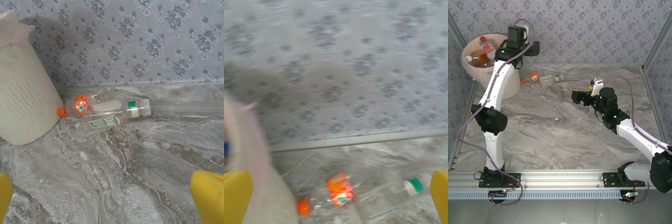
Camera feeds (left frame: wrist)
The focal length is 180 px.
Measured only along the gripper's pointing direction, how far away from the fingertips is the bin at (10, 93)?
34.1 centimeters

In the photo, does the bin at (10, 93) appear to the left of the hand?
Yep

